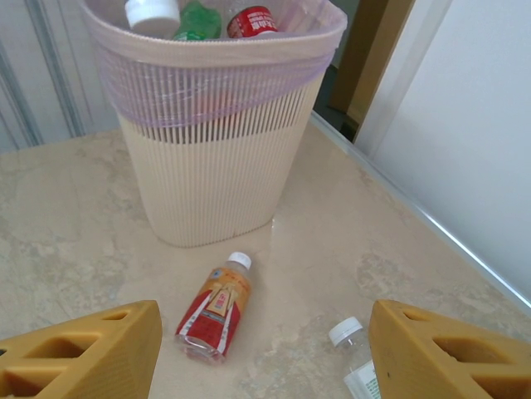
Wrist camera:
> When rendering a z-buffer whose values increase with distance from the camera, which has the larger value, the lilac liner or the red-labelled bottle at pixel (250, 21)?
the red-labelled bottle
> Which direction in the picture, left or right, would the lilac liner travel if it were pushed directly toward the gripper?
right
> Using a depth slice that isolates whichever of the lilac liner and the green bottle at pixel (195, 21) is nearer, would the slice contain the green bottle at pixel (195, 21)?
no
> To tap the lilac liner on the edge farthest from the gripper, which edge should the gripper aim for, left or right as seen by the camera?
left
